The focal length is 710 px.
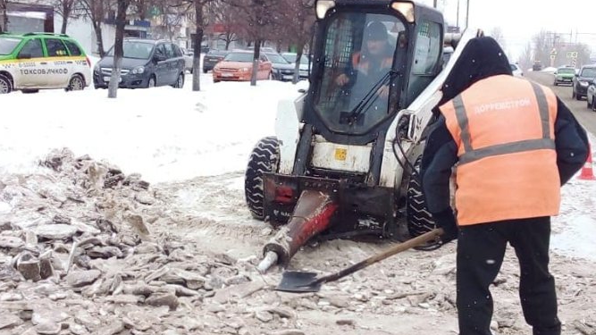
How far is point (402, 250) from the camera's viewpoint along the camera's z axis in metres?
4.37

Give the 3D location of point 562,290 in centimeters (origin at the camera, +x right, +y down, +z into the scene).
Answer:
(205, 96, 559)

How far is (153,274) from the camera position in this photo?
5.19 meters

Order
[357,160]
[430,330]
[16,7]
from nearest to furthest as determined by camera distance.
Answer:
[430,330]
[357,160]
[16,7]

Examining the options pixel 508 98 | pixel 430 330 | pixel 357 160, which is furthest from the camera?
pixel 357 160

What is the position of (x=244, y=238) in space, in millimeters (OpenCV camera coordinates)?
(-532, 699, 7023)

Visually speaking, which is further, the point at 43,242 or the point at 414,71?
the point at 414,71

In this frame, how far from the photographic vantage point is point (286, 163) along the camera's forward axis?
7.02 meters

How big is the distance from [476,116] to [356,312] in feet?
6.59

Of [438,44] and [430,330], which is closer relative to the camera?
[430,330]

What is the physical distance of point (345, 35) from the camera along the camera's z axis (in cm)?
736

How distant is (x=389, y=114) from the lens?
23.1ft

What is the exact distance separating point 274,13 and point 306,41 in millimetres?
3318

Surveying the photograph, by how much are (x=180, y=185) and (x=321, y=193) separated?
3214mm

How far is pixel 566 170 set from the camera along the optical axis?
3.79 metres

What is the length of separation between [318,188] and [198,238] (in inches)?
51.3

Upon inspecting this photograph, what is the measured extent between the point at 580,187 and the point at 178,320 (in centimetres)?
752

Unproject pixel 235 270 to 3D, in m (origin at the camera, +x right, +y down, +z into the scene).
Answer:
(-0.50, 0.81, 5.62)

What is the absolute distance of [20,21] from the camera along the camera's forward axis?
41038 millimetres

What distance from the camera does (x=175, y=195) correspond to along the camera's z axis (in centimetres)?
872

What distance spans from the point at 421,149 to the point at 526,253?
351 cm

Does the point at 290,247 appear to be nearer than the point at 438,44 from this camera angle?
Yes

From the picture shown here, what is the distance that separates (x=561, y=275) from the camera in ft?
19.7
